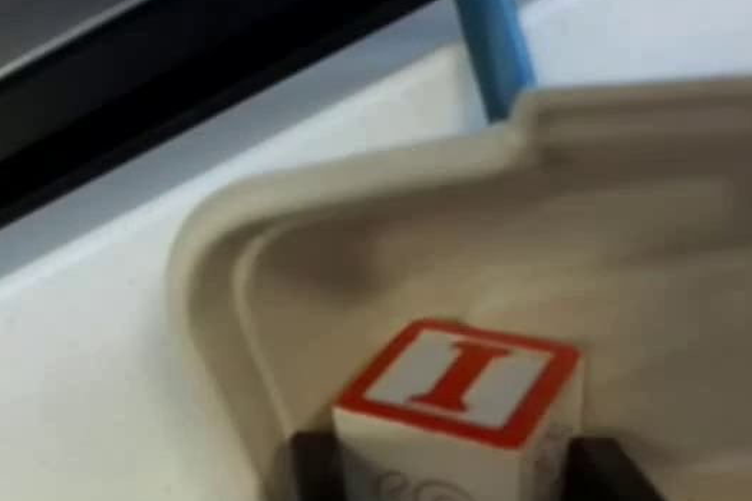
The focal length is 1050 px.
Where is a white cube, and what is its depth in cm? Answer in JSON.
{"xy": [458, 411], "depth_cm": 15.4}
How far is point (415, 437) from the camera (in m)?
0.153
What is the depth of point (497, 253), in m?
0.167
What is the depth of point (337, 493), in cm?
14.4
